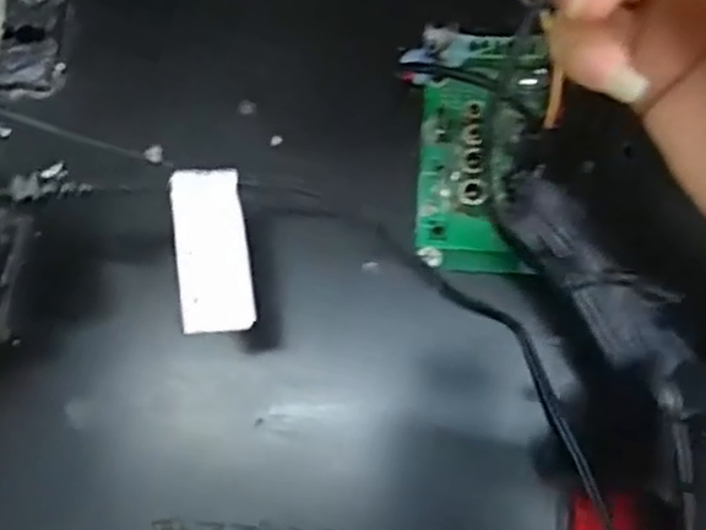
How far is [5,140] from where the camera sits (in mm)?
283

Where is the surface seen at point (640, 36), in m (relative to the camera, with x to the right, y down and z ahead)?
(0.068, -0.054, 0.194)

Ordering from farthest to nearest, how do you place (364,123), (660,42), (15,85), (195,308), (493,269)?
(364,123) → (15,85) → (493,269) → (195,308) → (660,42)

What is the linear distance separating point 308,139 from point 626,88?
0.602ft

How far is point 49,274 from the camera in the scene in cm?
27.7

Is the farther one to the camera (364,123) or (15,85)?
(364,123)

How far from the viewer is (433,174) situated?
0.883ft

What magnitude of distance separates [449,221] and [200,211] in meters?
0.083

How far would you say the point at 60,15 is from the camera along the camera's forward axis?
11.47 inches

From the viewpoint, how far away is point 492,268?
0.258 meters

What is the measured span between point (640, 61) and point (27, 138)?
202mm

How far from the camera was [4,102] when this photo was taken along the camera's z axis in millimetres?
286

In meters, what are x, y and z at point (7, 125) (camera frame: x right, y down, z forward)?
(-0.120, -0.048, 0.285)

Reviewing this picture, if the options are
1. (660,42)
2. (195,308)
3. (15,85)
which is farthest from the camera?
(15,85)

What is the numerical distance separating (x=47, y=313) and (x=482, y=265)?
0.146 metres

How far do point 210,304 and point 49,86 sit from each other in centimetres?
11.5

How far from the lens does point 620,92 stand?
17.3 centimetres

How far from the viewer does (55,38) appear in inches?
11.37

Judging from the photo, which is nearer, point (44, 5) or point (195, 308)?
point (195, 308)

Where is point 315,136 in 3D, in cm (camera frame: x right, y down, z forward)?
(-1.5, -5.3, 33.8)

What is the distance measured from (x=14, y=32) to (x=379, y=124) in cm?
14.1

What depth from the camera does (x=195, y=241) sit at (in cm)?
23.0

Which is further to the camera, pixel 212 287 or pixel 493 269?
pixel 493 269
